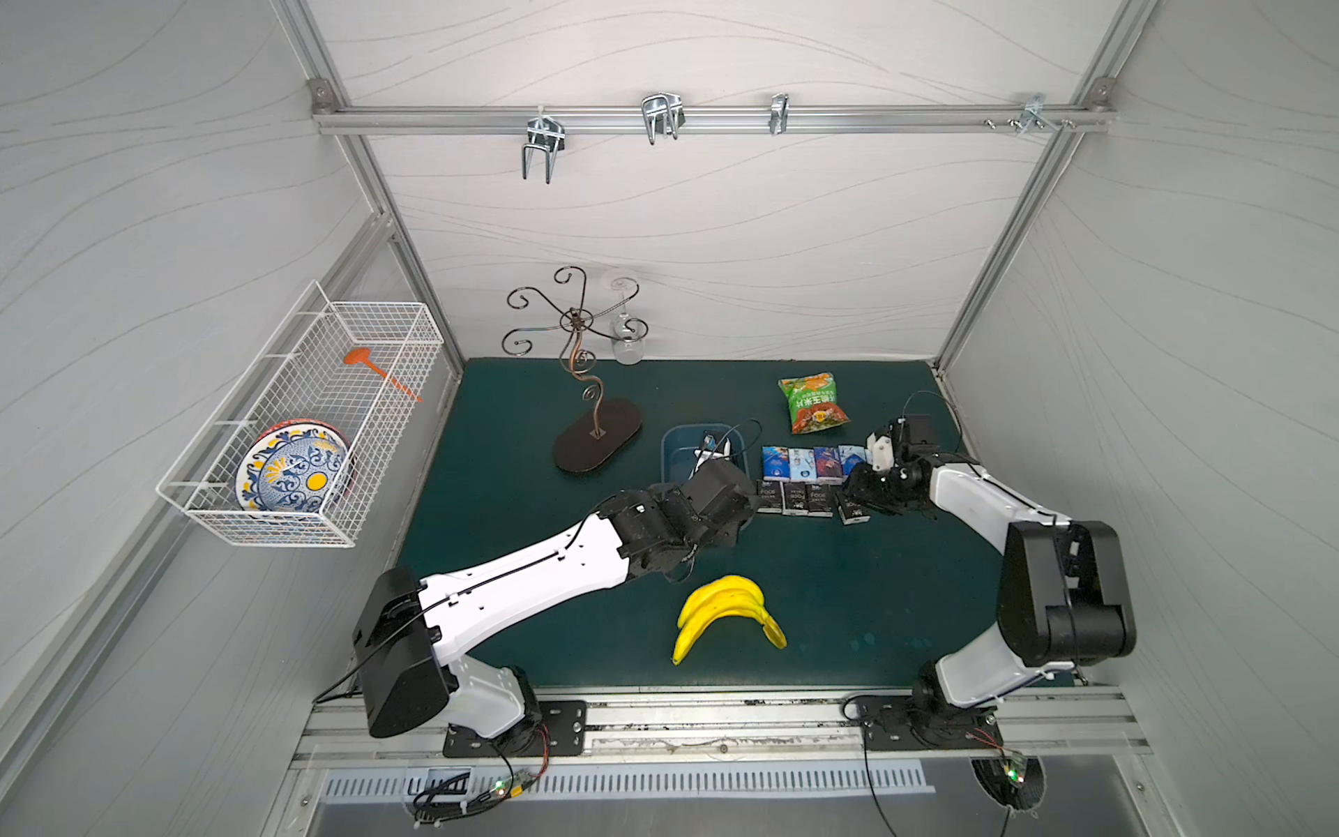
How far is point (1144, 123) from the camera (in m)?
0.750
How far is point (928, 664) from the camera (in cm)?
68.8
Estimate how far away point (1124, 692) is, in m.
0.787
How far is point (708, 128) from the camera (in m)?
0.810
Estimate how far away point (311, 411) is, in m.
0.731
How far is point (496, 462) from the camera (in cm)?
105.1
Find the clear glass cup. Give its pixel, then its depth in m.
(627, 349), 1.014 m
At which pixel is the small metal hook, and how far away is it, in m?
(778, 114), 0.801 m
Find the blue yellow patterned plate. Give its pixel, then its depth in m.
(304, 464), 0.638 m
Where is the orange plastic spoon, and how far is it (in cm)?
(361, 355), 79.8 cm
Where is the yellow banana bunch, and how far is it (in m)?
(738, 596), 0.822 m
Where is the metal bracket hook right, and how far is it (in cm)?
(1034, 104), 77.8 cm
